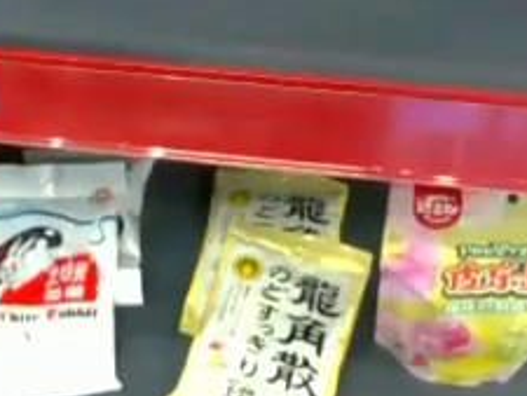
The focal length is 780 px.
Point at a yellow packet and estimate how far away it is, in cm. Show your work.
Location: (261, 371)
Edges: (207, 313), (343, 356)
Span in pixels = √((343 − 207)² + (356 − 313)²) = 143 px
Actual span ≈ 12.2 cm
Distance from the camera = focal length × actual span / span in pixels = 780 × 12.2 / 143 = 66.5 cm
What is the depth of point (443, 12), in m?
0.324
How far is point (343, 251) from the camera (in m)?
0.720
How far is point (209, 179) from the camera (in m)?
0.800
